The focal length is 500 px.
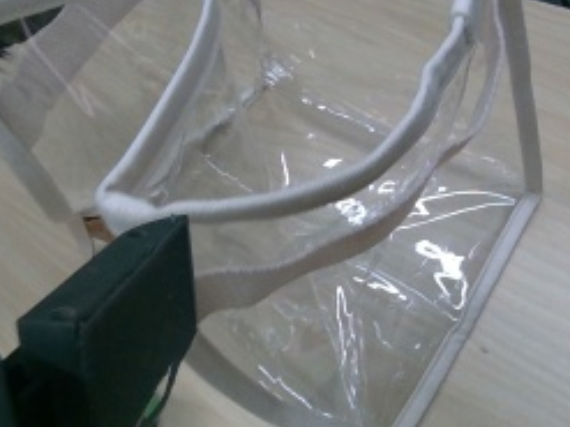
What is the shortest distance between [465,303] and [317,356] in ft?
0.30

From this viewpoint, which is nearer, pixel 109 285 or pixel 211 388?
pixel 109 285

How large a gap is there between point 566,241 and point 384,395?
144 mm

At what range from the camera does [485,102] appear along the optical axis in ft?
1.15

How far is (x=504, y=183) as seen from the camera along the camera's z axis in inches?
12.58

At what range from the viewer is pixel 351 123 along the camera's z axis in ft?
1.26

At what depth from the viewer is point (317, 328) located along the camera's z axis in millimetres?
298

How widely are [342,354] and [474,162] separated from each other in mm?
160

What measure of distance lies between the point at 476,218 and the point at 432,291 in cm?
5.9

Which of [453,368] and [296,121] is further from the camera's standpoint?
[296,121]

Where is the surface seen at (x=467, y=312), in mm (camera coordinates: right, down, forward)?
(105, 57, 279)

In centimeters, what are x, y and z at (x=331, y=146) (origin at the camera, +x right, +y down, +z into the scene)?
(3.6, -5.0, 37.5)

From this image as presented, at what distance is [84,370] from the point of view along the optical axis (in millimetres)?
65

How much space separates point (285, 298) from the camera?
31.5 centimetres

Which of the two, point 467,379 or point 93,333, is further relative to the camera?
point 467,379

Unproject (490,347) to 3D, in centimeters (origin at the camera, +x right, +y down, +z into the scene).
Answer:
(11.3, 7.4, 26.5)

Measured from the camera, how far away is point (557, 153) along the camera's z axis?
322 millimetres

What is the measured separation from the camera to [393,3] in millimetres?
456

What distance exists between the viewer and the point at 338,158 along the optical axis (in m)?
0.37

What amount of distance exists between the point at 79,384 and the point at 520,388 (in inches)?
9.71

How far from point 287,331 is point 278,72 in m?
0.24

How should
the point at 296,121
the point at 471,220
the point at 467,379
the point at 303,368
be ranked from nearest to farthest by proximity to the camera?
1. the point at 467,379
2. the point at 303,368
3. the point at 471,220
4. the point at 296,121

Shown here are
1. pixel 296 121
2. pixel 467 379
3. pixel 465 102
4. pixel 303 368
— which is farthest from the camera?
pixel 296 121
